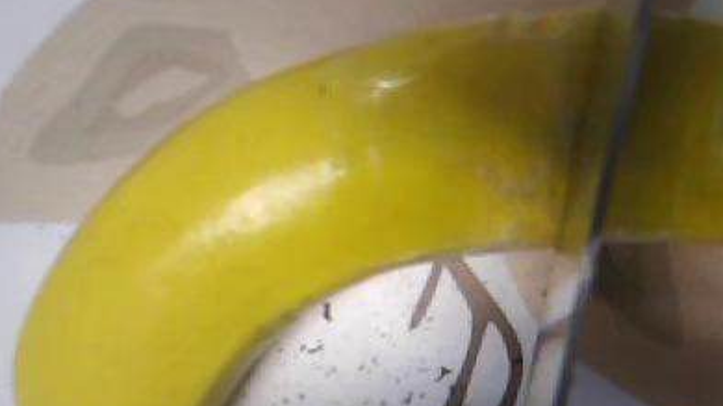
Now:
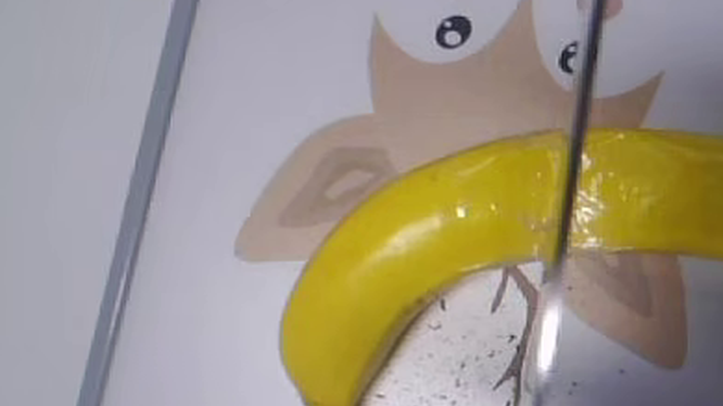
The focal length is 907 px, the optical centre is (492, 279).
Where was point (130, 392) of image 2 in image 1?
out of view
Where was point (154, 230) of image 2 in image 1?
out of view
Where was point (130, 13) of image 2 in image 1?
out of view
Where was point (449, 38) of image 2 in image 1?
out of view
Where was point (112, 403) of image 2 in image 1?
out of view
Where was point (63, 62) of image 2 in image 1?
out of view
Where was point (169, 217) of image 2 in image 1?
out of view
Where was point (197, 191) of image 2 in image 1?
out of view
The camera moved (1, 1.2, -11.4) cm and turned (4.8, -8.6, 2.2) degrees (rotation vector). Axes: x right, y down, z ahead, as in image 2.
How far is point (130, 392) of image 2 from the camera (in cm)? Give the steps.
In image 1: out of view, so can't triangulate
Depth by eye ≈ 29.8 cm
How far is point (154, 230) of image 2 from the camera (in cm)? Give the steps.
In image 1: out of view, so can't triangulate
Depth by eye ≈ 29.5 cm
